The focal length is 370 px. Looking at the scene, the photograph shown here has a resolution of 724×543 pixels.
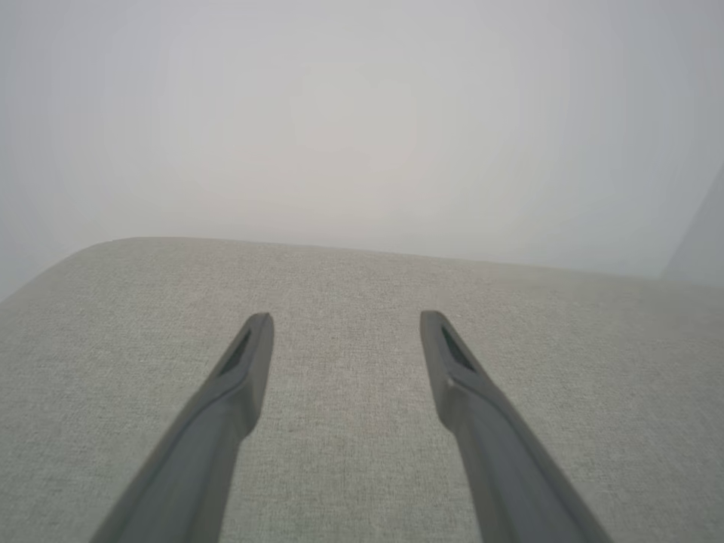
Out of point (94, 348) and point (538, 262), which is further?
point (538, 262)

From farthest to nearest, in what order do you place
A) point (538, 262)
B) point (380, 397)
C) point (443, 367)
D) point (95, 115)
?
point (538, 262), point (95, 115), point (380, 397), point (443, 367)

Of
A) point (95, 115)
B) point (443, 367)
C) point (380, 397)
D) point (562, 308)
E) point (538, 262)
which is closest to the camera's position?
point (443, 367)

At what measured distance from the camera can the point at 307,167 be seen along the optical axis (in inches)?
23.99

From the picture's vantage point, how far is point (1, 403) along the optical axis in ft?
0.775

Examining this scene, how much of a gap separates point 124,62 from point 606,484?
2.385 ft

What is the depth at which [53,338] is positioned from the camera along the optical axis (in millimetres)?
298

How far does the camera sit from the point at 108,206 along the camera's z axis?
61.3 centimetres

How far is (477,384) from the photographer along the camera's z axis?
0.248 feet

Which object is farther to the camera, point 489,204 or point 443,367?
point 489,204

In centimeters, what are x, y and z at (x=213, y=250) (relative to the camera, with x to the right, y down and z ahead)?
(-18.8, -2.8, 46.2)

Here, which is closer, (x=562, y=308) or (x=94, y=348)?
(x=94, y=348)

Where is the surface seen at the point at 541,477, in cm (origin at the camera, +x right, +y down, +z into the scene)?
(2.8, 3.2, 5.8)

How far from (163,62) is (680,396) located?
0.722 meters

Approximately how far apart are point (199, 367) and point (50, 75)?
549 millimetres

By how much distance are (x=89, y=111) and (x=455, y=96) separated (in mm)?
572

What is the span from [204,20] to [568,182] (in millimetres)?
642

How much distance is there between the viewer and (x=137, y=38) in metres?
0.497

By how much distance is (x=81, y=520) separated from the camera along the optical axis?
7.19 inches

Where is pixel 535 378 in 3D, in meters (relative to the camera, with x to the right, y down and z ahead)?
(0.140, 0.086, 0.299)

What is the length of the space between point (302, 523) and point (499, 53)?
2.051ft

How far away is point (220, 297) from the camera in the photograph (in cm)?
36.6

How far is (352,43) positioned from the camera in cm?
52.2
